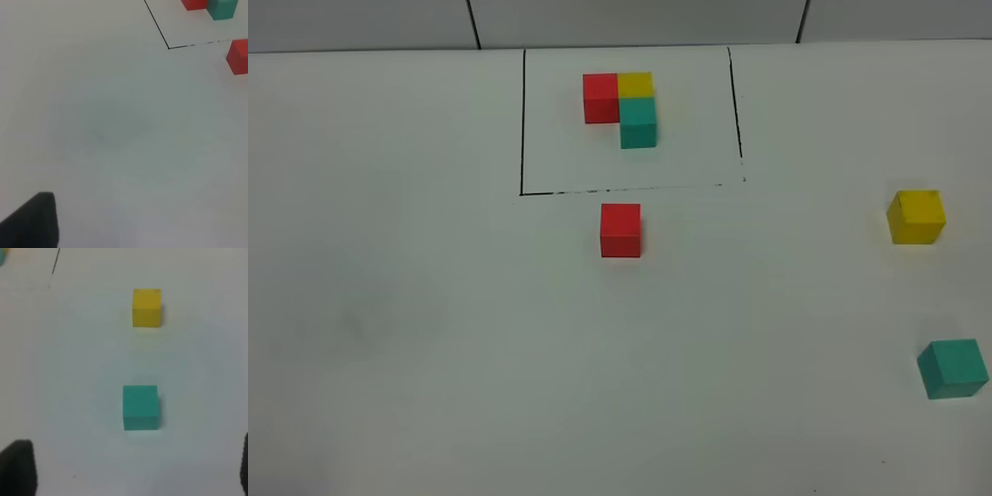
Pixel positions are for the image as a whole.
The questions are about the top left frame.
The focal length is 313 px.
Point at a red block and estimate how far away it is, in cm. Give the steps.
Pixel: (245, 56)
Opposite edges: (244, 39), (247, 73)
Apparent span = √((247 - 244)² + (73 - 39)²) = 34 px
Real span ≈ 5.4 cm
Depth = focal length × real span / apparent span = 313 × 5.4 / 34 = 49.7 cm
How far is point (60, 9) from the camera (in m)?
0.596
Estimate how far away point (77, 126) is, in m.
0.436
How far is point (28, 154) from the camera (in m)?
0.407
